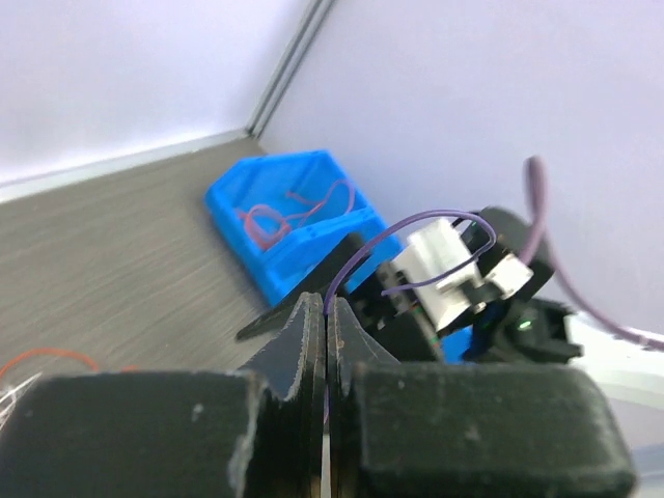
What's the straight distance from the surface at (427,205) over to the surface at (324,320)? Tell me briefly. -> Close to 69.3 cm.
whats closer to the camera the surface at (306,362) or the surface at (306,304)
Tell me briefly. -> It looks like the surface at (306,362) is nearer.
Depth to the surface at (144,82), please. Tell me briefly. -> That's 57.0 cm.
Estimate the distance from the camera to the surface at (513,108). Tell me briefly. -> Roughly 63.6 cm from the viewpoint.
